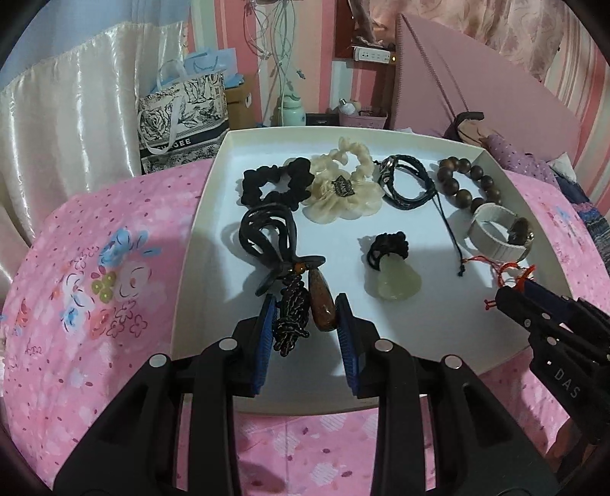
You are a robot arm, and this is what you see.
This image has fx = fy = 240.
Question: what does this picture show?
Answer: it shows black robot grippers over a white tray of small accessories on a pink patterned bed.

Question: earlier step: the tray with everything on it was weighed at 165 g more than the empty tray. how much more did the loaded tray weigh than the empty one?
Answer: it weighed 165 g more.

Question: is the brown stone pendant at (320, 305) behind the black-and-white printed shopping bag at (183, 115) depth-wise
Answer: No.

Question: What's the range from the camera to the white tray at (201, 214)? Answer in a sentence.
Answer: The depth is 15.1 cm.

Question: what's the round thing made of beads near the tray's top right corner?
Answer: it's a bracelet of dark brown beads.

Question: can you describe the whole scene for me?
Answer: a white tray holding hair ties, bracelets and pendants sits on pink patterned bedding, with a black gripper reaching in from the bottom. another black gripper comes in from the right. behind them are a printed bag, some hanging cables, a power strip and striped walls.

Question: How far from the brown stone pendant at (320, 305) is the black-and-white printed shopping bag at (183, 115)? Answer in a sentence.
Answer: That's roughly 56.3 cm.

